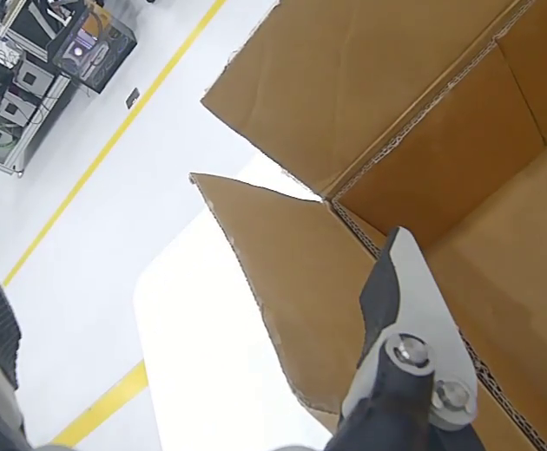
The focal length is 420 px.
- Looking at this photo, what's the depth of point <113, 49>? (Unit: meters) No need to be exact.
- 2.6 m
- Compared with point <231, 65>, is point <63, 253> farther from the camera?
- yep
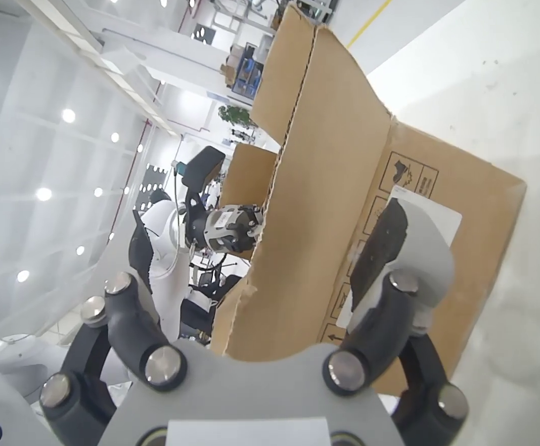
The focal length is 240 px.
- Looking at this photo, what's the depth of point <482, 1>? (Unit: meters) No need to be exact.
- 0.3 m
- Compared with point <499, 2>, is point <73, 204> farther from the camera?
- yep
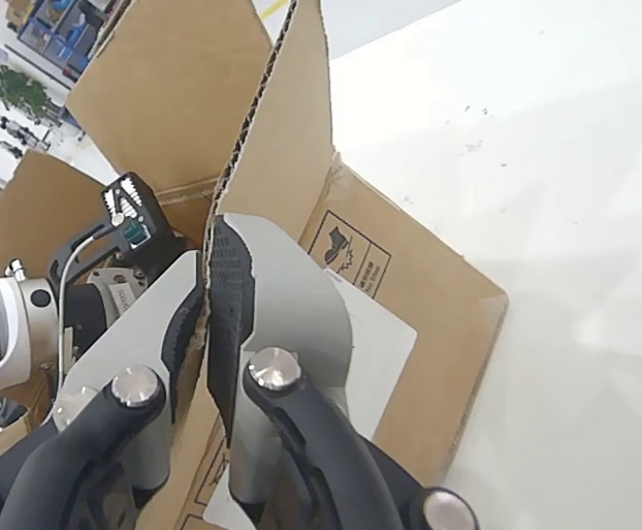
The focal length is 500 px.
- Looking at this photo, what's the depth of point <559, 457>? (Unit: meters) No need to be exact.
- 0.3 m
- Compared with point <466, 410>, is point <67, 47> farther from the camera?
- yep
